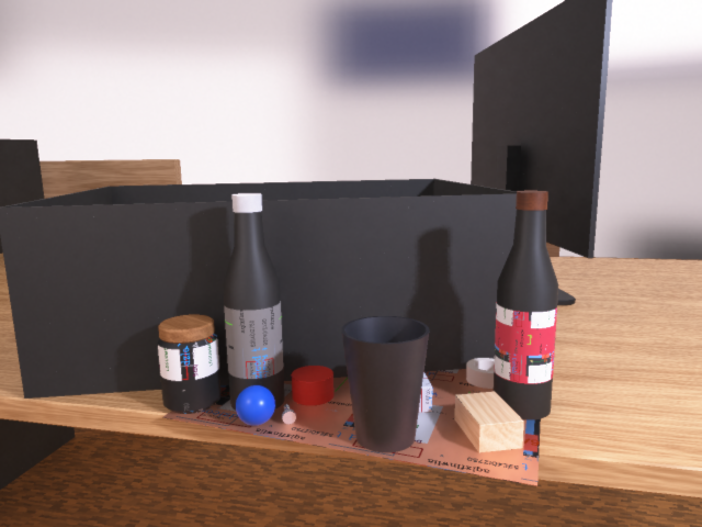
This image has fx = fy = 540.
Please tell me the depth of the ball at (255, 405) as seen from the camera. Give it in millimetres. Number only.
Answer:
538
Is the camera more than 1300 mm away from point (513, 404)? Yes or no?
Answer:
No.
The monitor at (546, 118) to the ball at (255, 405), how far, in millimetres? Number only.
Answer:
650
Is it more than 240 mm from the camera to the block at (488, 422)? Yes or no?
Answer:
Yes.
